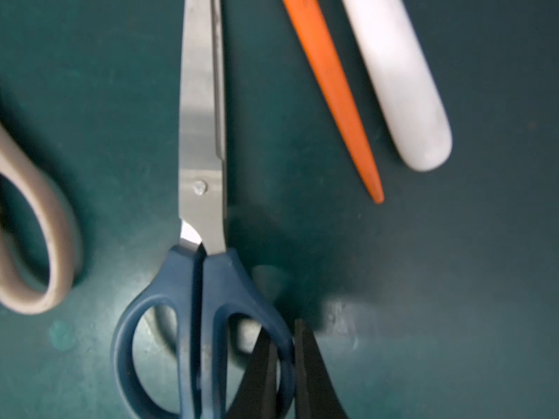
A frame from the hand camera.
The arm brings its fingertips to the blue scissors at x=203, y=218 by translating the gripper 29 mm left, 48 mm up and 10 mm forward.
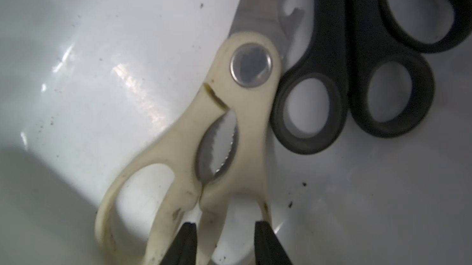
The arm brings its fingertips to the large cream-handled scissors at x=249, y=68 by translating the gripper 9 mm right, 66 mm up and 23 mm forward.
